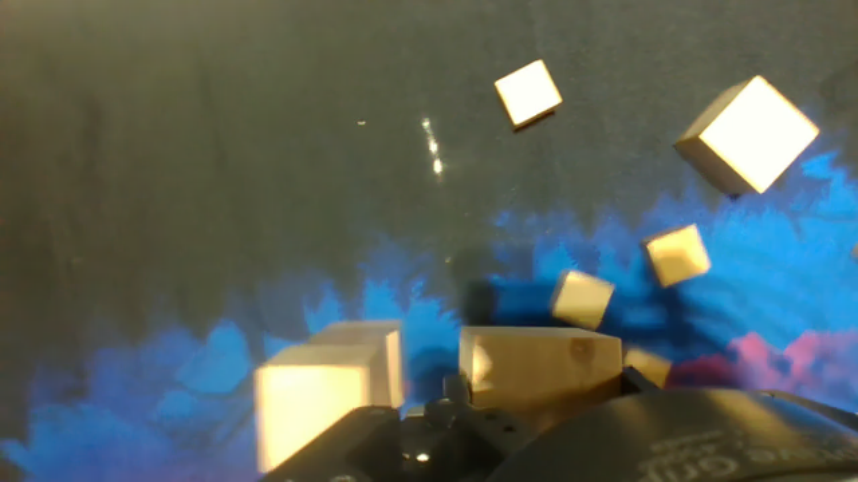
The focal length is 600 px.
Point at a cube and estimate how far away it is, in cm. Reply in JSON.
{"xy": [677, 253], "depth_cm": 38.5}
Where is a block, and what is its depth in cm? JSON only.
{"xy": [752, 131], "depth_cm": 35.7}
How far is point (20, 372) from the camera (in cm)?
44.0
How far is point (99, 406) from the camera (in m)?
0.439
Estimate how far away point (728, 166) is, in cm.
36.4
